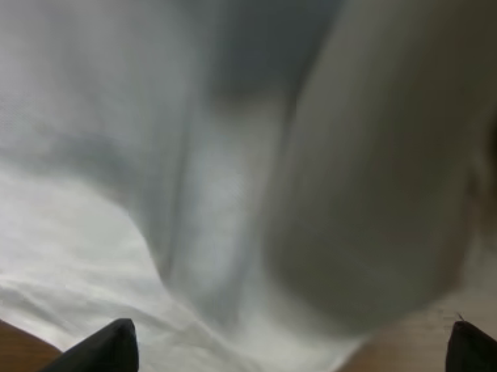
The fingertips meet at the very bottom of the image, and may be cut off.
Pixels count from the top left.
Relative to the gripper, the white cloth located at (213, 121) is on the left.
